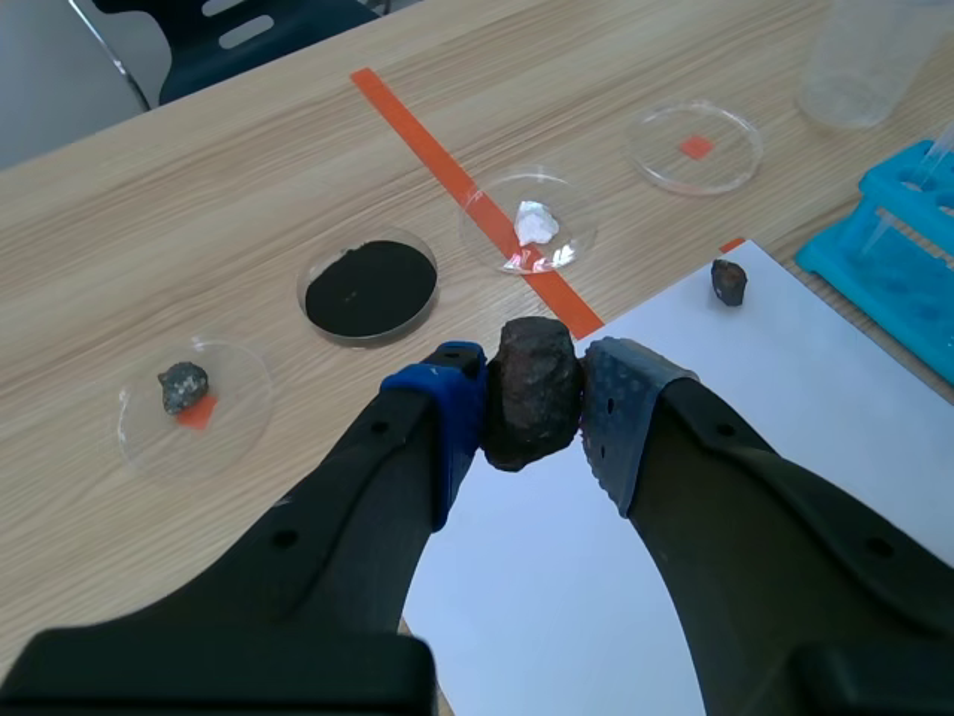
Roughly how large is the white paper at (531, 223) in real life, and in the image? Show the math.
Real span ≈ 2.8 cm
Endpoints: (515, 223), (558, 223)
Apparent span = 558 - 515 = 43 px
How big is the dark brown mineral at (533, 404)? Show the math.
Real span ≈ 3.5 cm
Endpoints: (528, 463), (541, 318)
Apparent span = √((541 - 528)² + (463 - 318)²) = 146 px
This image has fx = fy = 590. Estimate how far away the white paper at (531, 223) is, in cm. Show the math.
Depth = focal length × real span / apparent span = 590 × 2.8 / 43 = 38.4 cm
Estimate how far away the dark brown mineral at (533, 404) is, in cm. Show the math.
Depth = focal length × real span / apparent span = 590 × 3.5 / 146 = 14.1 cm
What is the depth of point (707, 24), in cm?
50.1
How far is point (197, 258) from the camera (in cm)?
40.1
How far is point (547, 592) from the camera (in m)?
0.277
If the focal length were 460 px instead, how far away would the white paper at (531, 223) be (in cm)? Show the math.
Depth = focal length × real span / apparent span = 460 × 2.8 / 43 = 30.0 cm
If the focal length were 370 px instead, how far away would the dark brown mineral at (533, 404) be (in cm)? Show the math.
Depth = focal length × real span / apparent span = 370 × 3.5 / 146 = 8.9 cm
